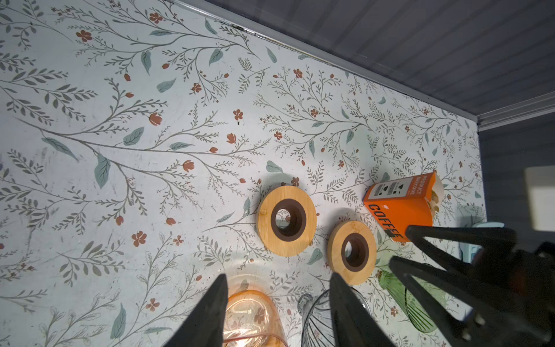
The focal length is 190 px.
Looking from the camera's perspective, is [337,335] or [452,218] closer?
[337,335]

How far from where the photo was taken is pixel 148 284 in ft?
0.809

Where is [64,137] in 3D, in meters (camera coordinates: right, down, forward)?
(-0.257, -0.041, 0.234)

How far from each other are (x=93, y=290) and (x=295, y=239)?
0.840 ft

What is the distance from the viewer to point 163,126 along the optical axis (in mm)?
276

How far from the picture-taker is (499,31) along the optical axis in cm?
35.6

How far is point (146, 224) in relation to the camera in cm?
25.4

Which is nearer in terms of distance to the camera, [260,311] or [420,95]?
[260,311]

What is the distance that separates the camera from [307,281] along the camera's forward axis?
327 millimetres

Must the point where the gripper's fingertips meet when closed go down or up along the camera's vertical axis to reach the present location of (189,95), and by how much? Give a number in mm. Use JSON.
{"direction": "up", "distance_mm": 162}

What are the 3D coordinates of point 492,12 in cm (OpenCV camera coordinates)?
(36.1, -25.3, 32.7)

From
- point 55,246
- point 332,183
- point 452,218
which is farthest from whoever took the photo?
point 452,218

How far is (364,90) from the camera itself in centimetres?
43.4

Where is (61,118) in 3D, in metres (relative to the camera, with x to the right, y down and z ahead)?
(-0.261, -0.062, 0.235)

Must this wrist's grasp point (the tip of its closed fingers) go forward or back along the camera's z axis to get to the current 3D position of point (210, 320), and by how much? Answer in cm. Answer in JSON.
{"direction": "back", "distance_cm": 2.3}

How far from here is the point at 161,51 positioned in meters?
0.286

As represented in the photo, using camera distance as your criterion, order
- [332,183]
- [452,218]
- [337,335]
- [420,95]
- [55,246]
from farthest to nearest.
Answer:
[420,95], [452,218], [332,183], [55,246], [337,335]

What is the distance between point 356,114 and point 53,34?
0.482 metres

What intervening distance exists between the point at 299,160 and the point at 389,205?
17.4 cm

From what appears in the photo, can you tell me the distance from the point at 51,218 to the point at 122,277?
99 mm

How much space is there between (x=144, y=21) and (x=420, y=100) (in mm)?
635

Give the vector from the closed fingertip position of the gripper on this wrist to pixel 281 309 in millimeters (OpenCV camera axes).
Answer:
(7, 148, 211)

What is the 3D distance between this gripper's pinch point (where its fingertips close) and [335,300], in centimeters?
2.8

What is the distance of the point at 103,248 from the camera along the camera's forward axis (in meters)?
0.235

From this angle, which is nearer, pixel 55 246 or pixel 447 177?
pixel 55 246

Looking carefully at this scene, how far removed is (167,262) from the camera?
0.845 feet

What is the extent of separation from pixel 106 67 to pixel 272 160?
0.256 meters
